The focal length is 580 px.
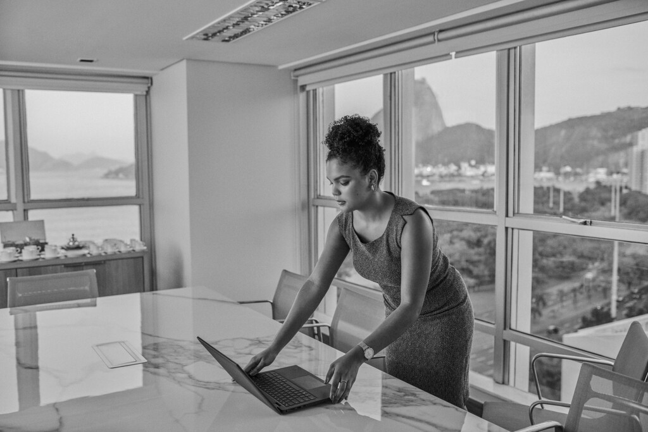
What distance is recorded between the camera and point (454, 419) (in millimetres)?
1609

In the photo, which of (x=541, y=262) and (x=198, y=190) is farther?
(x=198, y=190)

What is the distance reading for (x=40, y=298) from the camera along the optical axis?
321 centimetres

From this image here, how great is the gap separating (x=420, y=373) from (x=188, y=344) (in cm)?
90

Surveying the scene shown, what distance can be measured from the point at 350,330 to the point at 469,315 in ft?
2.17

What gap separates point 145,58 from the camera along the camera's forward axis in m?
4.58

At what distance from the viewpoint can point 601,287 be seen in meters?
2.97

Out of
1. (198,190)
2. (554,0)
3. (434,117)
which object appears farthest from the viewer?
(198,190)

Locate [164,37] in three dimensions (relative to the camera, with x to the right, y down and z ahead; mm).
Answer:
(-1050, -1177, 3842)

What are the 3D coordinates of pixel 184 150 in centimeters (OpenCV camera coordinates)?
(-113, -53, 474)

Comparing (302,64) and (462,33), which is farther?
(302,64)

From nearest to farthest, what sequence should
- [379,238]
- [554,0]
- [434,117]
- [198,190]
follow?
[379,238], [554,0], [434,117], [198,190]

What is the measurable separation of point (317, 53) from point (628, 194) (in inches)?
97.4

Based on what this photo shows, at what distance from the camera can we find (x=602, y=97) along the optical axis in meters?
2.93

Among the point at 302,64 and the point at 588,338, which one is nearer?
the point at 588,338

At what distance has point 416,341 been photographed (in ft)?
6.99

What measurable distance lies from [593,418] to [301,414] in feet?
2.62

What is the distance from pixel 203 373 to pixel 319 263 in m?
0.55

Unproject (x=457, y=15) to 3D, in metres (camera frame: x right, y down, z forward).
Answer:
(0.75, -1.12, 3.26)

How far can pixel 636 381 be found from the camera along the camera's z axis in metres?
1.51

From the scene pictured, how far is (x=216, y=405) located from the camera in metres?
1.71

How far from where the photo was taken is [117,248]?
500cm

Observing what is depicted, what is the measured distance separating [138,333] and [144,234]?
3.35 m
